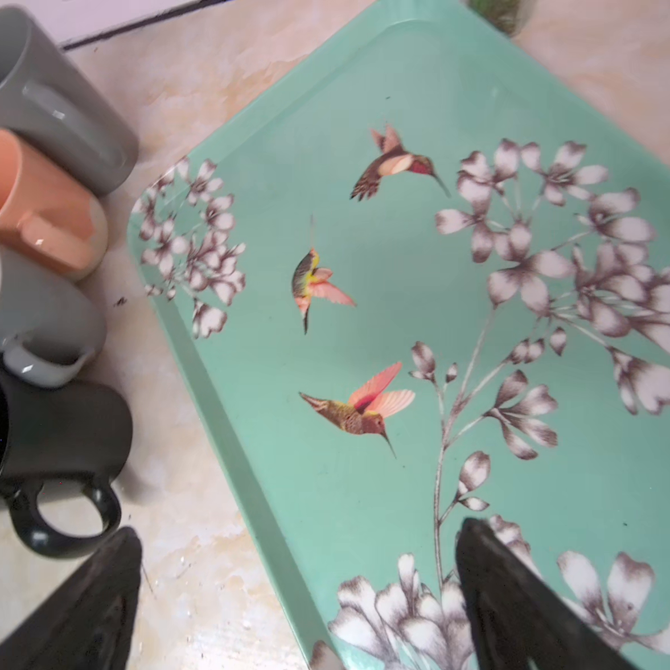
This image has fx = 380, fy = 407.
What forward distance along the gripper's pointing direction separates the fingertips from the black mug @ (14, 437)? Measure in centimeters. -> About 9.7 centimeters
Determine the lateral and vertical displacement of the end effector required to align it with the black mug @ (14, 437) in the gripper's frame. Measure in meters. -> Left: 0.148 meters and down: 0.055 meters
